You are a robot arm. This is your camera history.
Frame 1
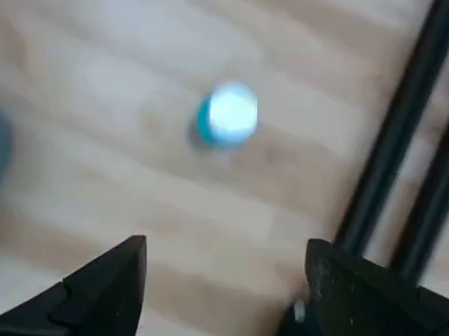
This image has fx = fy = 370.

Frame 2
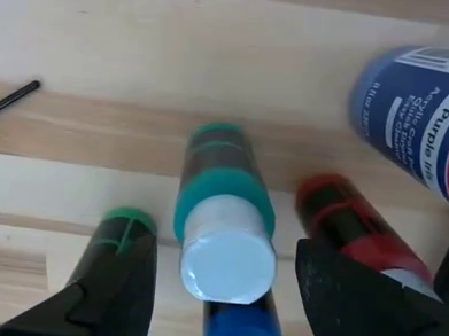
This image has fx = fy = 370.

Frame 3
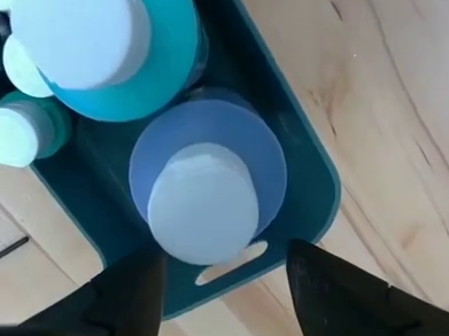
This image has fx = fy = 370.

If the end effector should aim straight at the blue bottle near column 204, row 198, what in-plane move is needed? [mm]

8 millimeters left; 22 millimeters up

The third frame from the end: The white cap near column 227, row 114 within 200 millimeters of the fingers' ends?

Yes

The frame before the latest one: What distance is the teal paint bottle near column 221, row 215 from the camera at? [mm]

104 millimeters

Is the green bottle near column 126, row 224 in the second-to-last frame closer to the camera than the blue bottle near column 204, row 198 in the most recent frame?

No

